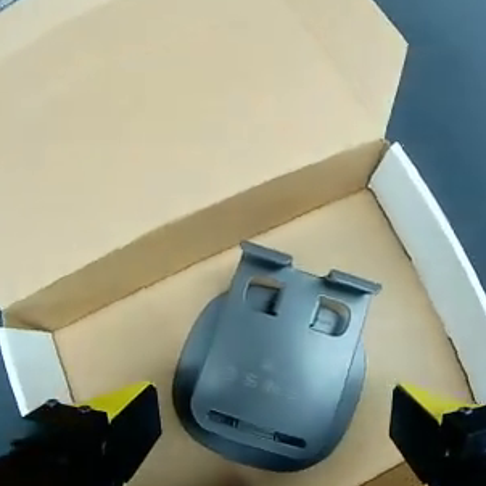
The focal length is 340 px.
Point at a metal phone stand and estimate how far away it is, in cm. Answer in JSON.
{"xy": [274, 374], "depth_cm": 12.8}
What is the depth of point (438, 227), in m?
0.126
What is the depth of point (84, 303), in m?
0.137
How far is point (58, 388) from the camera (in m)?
0.134
